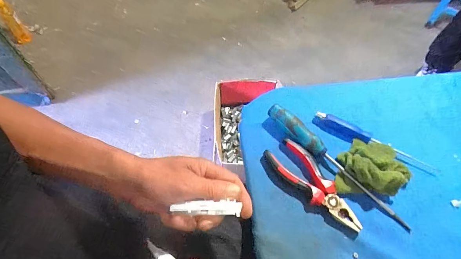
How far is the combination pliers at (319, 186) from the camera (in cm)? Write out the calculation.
Edge pixels: (266, 150), (359, 232)
True size across the line of sight ~ 17.6 cm
Apparent size = sqrt((359 - 266)**2 + (232 - 150)**2) = 124 px
Focal length ~ 270 px
Distance from the camera = focal length * true size / apparent size = 270 * 17.6 / 124 = 38.3 cm
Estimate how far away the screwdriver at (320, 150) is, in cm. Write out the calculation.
Edge pixels: (274, 104), (410, 232)
True size across the line of sight ~ 27.3 cm
Apparent size = sqrt((410 - 274)**2 + (232 - 104)**2) = 187 px
Distance from the camera = focal length * true size / apparent size = 270 * 27.3 / 187 = 39.4 cm
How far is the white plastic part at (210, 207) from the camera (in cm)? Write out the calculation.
Edge pixels: (171, 205), (242, 208)
True size across the line of sight ~ 8.0 cm
Apparent size = sqrt((242 - 171)**2 + (208 - 205)**2) = 71 px
Distance from the camera = focal length * true size / apparent size = 270 * 8.0 / 71 = 30.4 cm
